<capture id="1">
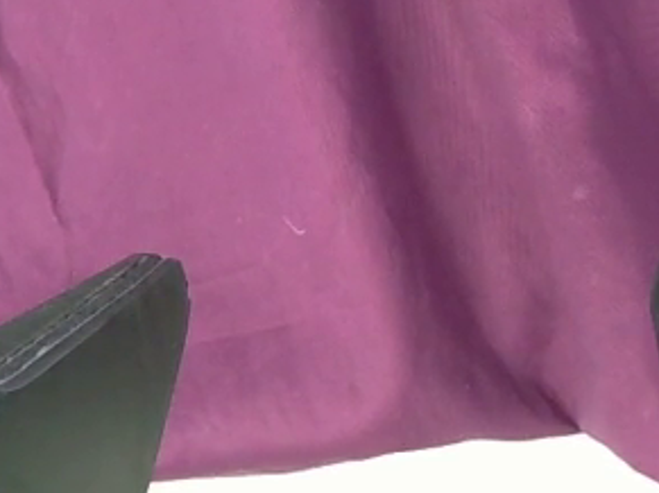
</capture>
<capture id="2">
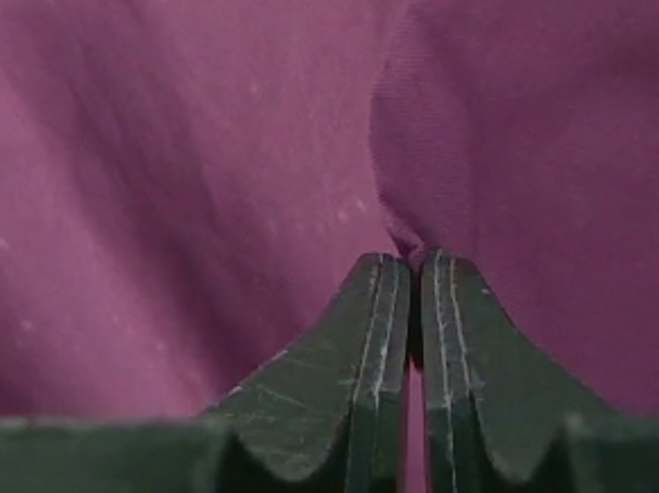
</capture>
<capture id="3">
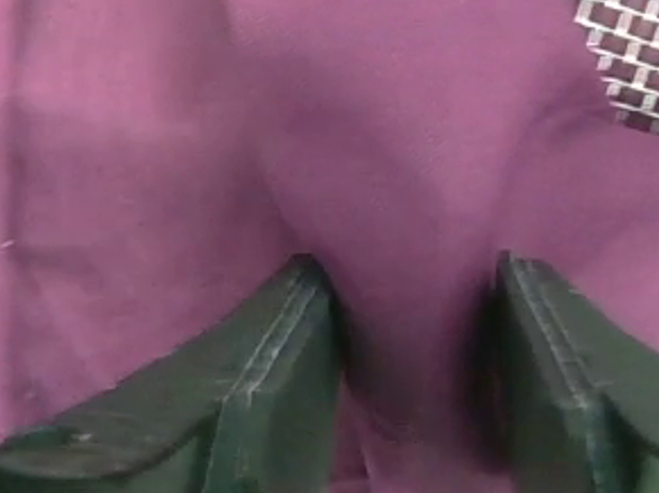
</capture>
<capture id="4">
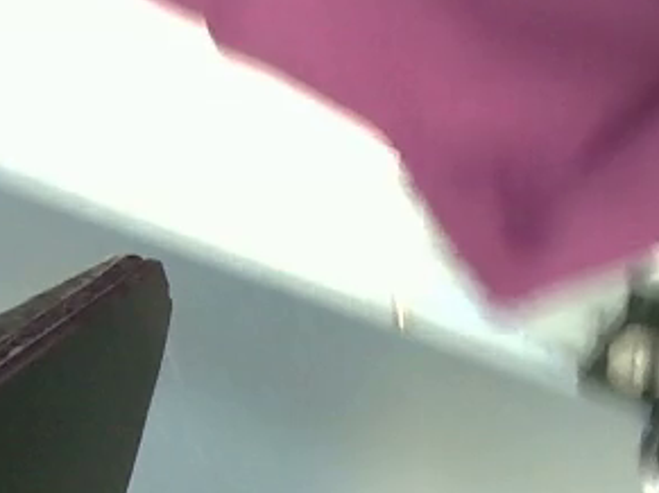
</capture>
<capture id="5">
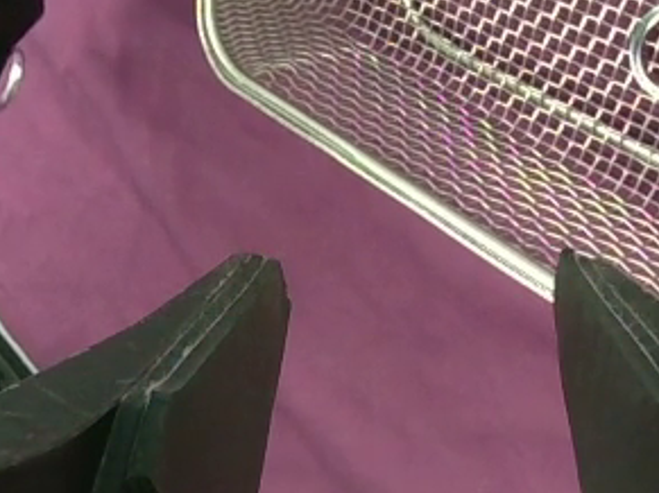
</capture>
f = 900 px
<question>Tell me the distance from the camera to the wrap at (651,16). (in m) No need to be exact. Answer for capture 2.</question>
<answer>About 0.17 m</answer>
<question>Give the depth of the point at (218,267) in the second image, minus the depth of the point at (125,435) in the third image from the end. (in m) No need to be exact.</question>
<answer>0.15 m</answer>
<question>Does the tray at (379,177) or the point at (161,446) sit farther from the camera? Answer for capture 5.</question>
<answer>The tray at (379,177)</answer>
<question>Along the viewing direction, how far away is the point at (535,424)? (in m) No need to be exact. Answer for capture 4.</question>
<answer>About 0.44 m</answer>
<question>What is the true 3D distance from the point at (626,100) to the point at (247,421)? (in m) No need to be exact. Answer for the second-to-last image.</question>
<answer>About 0.32 m</answer>
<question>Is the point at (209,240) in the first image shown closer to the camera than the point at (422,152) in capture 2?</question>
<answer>No</answer>
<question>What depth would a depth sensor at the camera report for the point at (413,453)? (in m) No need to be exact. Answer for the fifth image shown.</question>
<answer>About 0.36 m</answer>
